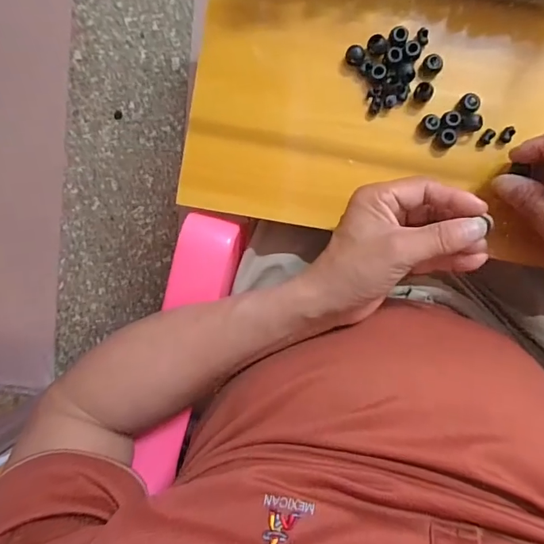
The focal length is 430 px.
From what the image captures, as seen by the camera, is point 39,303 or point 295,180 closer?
point 295,180

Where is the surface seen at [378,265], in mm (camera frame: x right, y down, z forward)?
(71, -4, 290)

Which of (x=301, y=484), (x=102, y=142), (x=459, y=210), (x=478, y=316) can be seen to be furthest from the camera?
(x=102, y=142)

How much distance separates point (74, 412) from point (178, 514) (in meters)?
0.144

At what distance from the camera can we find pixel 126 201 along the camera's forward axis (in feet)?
2.883

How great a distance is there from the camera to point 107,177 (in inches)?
35.21

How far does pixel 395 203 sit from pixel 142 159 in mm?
706

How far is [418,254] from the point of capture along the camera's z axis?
28.7cm

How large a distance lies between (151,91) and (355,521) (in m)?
0.859

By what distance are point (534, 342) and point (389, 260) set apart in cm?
22.6

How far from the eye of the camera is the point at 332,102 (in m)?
0.364

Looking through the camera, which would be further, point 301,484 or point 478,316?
point 478,316

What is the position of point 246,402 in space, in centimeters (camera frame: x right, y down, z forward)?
(-1.9, 9.9, 32.8)

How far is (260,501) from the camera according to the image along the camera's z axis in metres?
0.239

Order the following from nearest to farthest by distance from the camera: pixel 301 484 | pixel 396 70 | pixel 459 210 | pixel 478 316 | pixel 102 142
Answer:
pixel 301 484
pixel 459 210
pixel 396 70
pixel 478 316
pixel 102 142

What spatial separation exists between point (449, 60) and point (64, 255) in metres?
0.809

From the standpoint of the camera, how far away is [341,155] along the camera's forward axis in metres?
0.369

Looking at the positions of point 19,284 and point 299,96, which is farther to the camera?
point 19,284

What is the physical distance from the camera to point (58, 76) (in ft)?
3.881

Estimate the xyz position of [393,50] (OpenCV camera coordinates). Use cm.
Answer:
(9.6, -17.5, 34.4)

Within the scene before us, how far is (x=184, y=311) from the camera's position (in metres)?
0.338

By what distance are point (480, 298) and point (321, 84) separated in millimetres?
257

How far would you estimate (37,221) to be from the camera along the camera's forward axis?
1.047 metres
